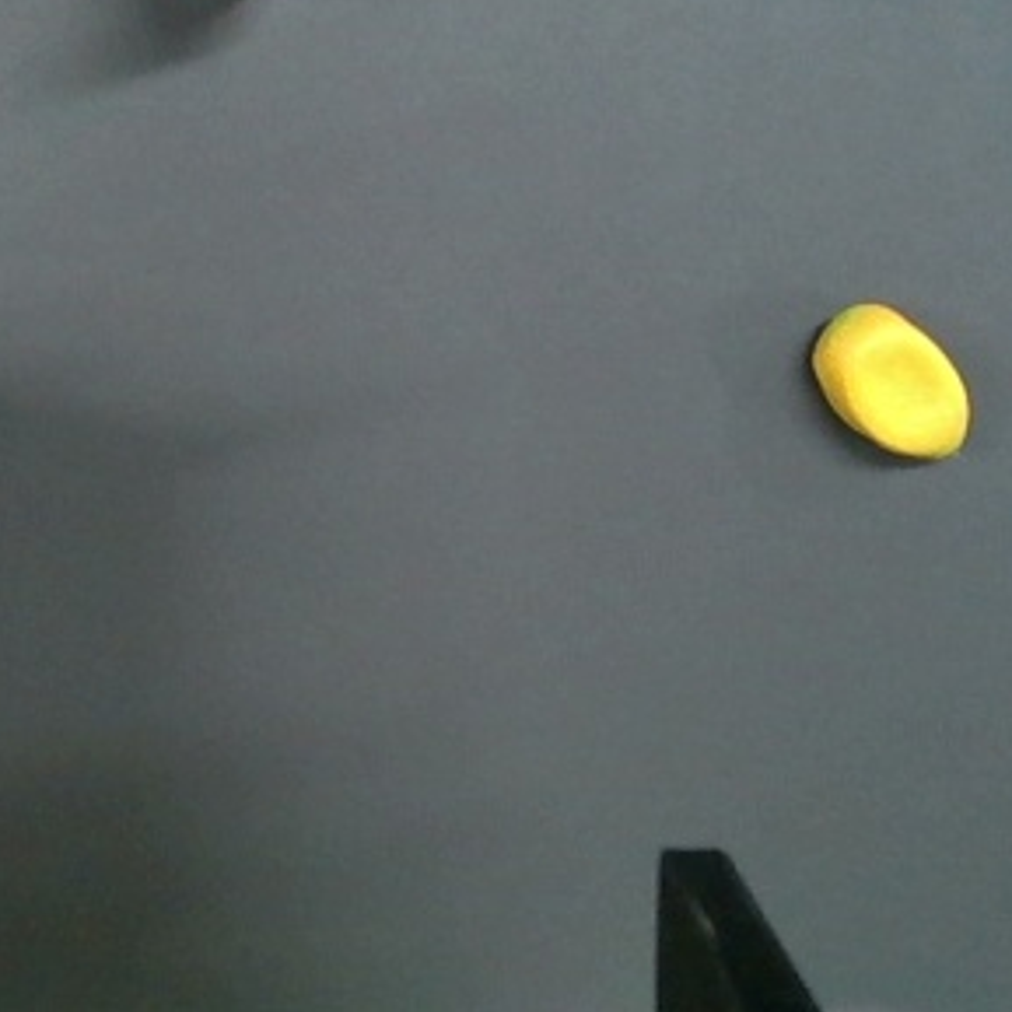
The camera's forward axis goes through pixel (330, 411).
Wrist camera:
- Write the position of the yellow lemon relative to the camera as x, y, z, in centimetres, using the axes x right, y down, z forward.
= 26.2, -1.0, 62.6
